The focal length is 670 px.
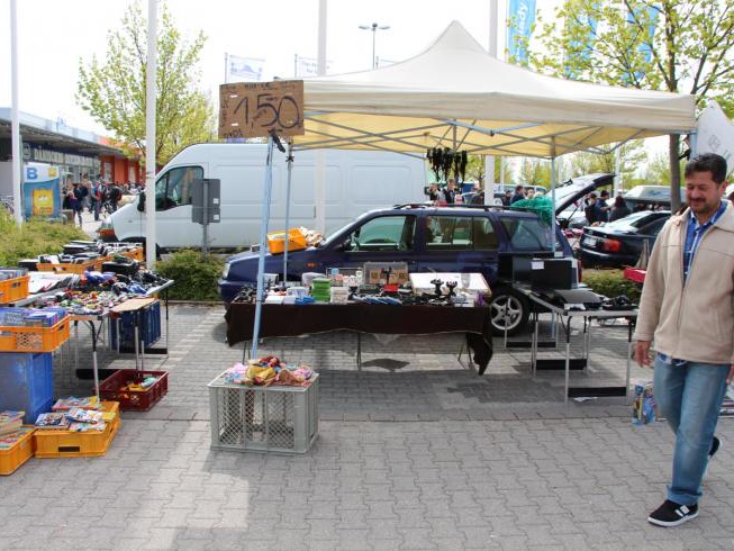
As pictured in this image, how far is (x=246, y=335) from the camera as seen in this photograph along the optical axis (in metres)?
6.08

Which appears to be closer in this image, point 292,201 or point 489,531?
point 489,531

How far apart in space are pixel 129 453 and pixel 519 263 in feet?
16.1

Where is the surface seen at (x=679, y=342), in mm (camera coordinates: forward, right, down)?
(3715, 1754, 375)

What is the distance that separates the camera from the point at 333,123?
7826 millimetres

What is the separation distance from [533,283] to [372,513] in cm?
362

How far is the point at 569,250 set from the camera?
8.97 meters

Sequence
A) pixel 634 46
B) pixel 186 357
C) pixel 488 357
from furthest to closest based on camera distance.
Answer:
pixel 634 46, pixel 186 357, pixel 488 357

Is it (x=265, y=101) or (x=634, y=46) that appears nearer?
(x=265, y=101)

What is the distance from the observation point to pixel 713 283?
11.9 ft

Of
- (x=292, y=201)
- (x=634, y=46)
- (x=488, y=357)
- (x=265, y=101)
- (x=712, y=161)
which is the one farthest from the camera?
(x=292, y=201)

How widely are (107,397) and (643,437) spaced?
4.52m

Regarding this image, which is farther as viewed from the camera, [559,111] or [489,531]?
[559,111]

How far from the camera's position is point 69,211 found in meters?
26.8

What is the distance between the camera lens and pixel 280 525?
3886 millimetres

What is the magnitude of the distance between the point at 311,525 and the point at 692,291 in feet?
8.37

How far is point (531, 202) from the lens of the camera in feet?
31.7

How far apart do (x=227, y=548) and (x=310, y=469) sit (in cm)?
110

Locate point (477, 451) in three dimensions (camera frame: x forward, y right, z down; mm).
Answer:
(5028, 833, 1331)

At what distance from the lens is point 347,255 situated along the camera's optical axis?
332 inches

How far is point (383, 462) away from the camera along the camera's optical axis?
481cm

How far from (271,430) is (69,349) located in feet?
13.3

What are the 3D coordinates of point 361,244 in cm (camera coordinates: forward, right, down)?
(853, -7, -40)
